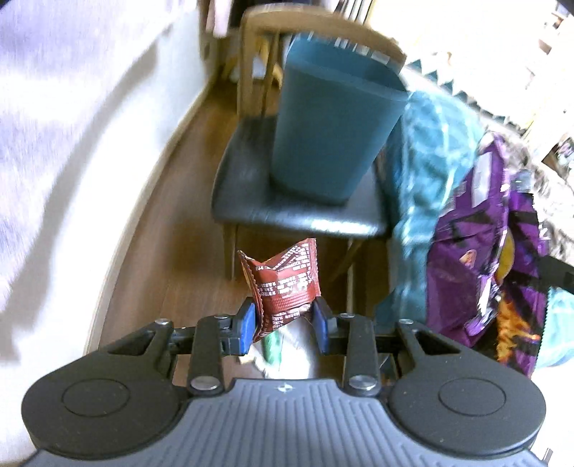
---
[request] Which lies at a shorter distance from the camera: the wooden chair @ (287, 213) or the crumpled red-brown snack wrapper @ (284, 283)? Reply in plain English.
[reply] Of the wooden chair @ (287, 213) and the crumpled red-brown snack wrapper @ (284, 283), the one in front from the camera's view is the crumpled red-brown snack wrapper.
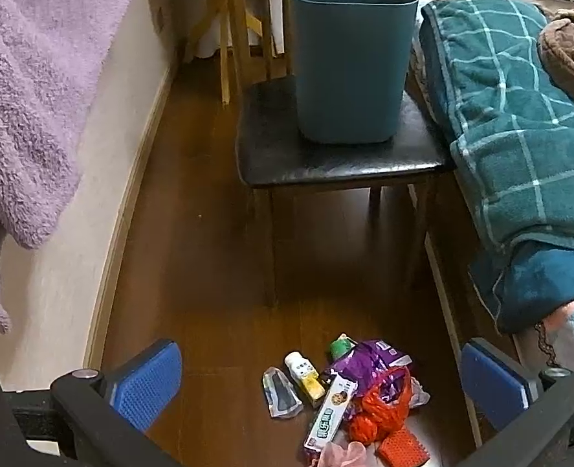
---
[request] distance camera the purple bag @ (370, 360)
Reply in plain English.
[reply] Looking through the camera, the purple bag @ (370, 360) is about 39.6 inches away.
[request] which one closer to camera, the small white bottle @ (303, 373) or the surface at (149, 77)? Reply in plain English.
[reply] Of the small white bottle @ (303, 373) and the surface at (149, 77), nearest the camera position is the small white bottle @ (303, 373).
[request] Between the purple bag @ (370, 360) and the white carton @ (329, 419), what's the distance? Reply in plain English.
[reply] The distance from the purple bag @ (370, 360) to the white carton @ (329, 419) is 6.6 inches.
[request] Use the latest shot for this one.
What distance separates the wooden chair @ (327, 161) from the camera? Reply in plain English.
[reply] From where the picture was taken, the wooden chair @ (327, 161) is about 35.2 inches away.
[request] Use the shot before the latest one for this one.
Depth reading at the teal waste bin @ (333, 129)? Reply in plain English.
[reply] The distance from the camera to the teal waste bin @ (333, 129) is 16.7 inches.
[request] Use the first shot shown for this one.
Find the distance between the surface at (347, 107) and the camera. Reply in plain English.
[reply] The scene depth at the surface at (347, 107) is 14.9 inches.
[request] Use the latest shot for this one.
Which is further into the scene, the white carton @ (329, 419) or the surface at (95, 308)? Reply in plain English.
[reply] Measured from the camera, the farther of the white carton @ (329, 419) and the surface at (95, 308) is the surface at (95, 308).
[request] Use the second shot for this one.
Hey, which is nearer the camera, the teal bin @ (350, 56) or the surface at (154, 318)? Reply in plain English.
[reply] Comparing the teal bin @ (350, 56) with the surface at (154, 318), the nearer to the camera is the teal bin @ (350, 56).
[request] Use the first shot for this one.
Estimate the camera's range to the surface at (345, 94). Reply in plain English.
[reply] The surface at (345, 94) lies at roughly 14.2 inches from the camera.
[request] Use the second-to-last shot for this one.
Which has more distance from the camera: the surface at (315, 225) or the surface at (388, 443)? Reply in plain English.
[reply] Comparing the surface at (388, 443) with the surface at (315, 225), the object at greater depth is the surface at (315, 225).
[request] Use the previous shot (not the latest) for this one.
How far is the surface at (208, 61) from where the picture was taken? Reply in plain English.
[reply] The camera is separated from the surface at (208, 61) by 48.7 inches.
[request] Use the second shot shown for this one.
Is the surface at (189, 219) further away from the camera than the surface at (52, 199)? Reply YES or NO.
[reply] YES
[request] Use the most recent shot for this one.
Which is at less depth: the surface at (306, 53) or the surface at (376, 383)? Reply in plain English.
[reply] From the camera's viewpoint, the closer of the surface at (306, 53) and the surface at (376, 383) is the surface at (306, 53).
